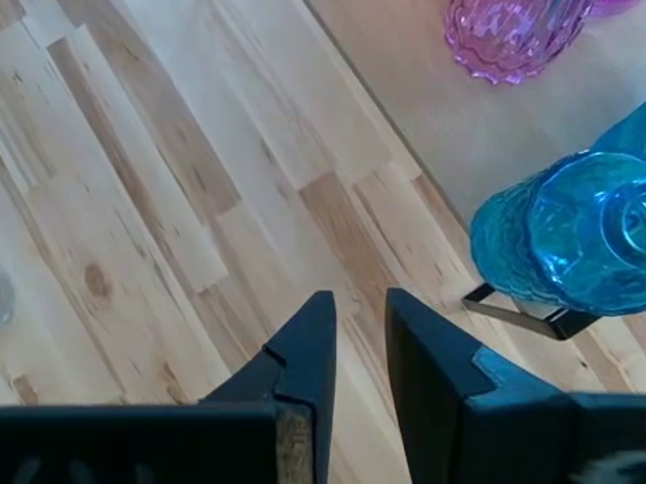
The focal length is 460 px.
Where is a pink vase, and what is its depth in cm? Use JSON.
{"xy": [513, 14], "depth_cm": 21.5}
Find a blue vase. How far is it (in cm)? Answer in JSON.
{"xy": [587, 235], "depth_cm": 15.0}
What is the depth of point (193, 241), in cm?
41.0
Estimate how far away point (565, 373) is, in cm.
38.2
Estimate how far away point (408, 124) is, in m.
0.260
